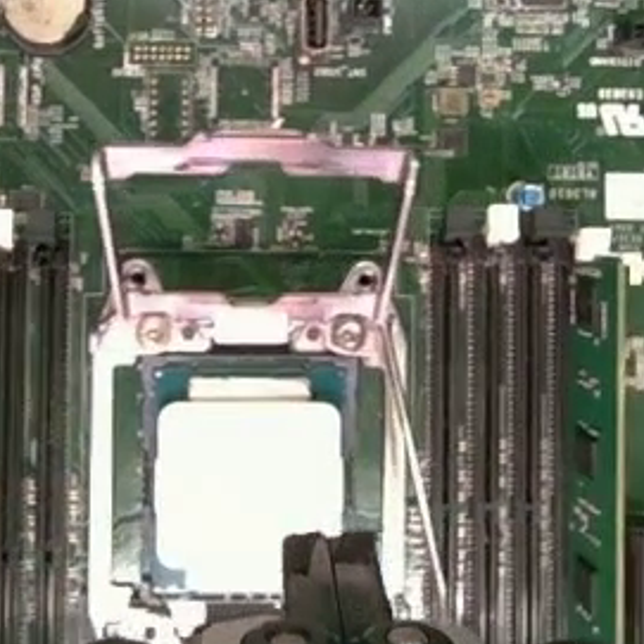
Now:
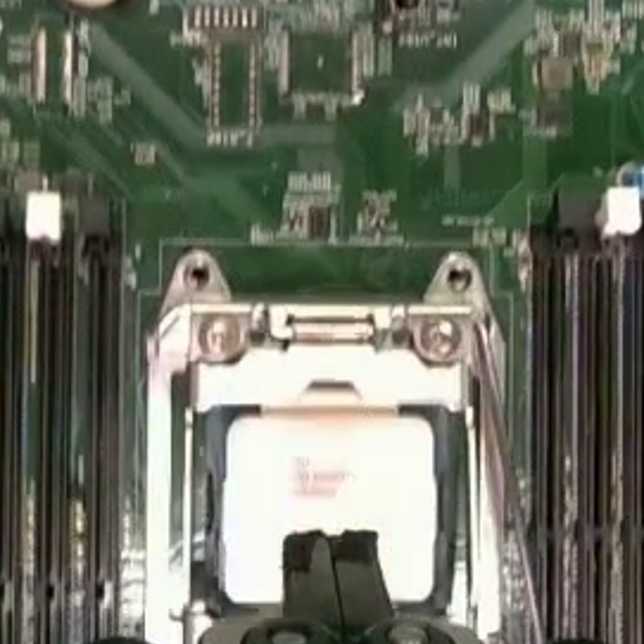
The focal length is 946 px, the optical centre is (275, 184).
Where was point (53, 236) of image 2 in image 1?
[7, 245]
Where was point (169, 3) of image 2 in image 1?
[112, 40]
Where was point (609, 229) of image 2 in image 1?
[492, 239]
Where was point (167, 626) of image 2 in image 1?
[109, 590]
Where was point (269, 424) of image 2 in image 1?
[196, 409]
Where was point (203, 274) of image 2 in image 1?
[140, 278]
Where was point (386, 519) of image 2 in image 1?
[299, 496]
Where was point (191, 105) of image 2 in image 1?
[130, 130]
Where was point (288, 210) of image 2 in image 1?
[216, 222]
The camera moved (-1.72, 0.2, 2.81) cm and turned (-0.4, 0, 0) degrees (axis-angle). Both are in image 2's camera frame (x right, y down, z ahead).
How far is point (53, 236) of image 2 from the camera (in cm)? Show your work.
Match in image 1: (7, 245)
Lens distortion: small
With the camera's turn undone = (7, 245) rotated by (0.4, 0, 0) degrees = (7, 238)
Disparity in x = 7 - 53 = -46 px
Pixels from centre = 7 - 275 = -268 px
Depth = (focal length × move right - pixels from centre × move ahead) / disparity = (946 × (-1.72) - (-268) × 2.81) / (-46) = (-1627.12 - (-753.08)) / (-46) = -874.04 / (-46) = 19.0 cm
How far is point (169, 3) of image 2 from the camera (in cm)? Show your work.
Match in image 1: (112, 40)
Lens distortion: small
With the camera's turn undone = (112, 40) rotated by (0.4, 0, 0) degrees = (112, 33)
Disparity in x = 112 - 169 = -57 px
Pixels from centre = 112 - 275 = -163 px
Depth = (focal length × move right - pixels from centre × move ahead) / disparity = (946 × (-1.72) - (-163) × 2.81) / (-57) = (-1627.12 - (-458.03)) / (-57) = -1169.09 / (-57) = 20.5 cm
